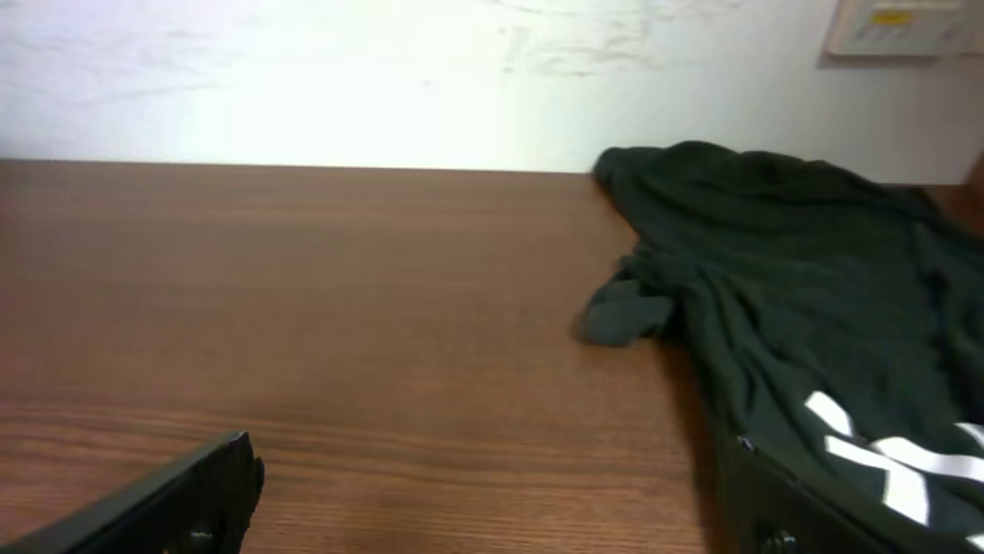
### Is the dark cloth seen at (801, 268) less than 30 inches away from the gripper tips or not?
Yes.

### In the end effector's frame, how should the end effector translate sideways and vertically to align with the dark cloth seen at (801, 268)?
9.9 inches to the right; 3.5 inches down.

